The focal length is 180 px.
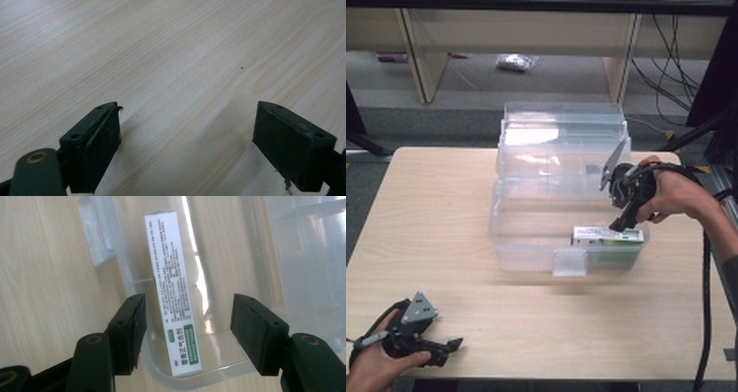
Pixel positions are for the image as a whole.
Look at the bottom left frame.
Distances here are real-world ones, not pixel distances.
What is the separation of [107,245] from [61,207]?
0.146 metres

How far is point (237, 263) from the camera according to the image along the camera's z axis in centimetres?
25.5

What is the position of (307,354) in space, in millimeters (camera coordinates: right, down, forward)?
(46, 21, 61)

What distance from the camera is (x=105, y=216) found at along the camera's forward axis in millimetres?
138

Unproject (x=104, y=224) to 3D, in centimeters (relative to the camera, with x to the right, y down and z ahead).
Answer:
(-5.4, -5.4, 13.9)

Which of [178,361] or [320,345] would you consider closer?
[320,345]

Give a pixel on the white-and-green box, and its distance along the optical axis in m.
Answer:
(173, 290), 0.149 m

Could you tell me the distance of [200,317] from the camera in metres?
0.256

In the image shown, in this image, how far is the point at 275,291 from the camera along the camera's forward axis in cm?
26.5

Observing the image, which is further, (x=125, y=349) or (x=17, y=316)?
(x=17, y=316)

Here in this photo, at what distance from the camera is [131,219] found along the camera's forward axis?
0.236 m

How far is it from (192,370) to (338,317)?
0.910 ft

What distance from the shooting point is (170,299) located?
0.492 ft

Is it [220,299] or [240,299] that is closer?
[240,299]

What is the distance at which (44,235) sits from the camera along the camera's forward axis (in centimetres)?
22.8

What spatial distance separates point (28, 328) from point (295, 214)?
1.327 feet

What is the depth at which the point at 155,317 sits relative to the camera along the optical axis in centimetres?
25.0

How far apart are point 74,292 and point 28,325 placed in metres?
0.074
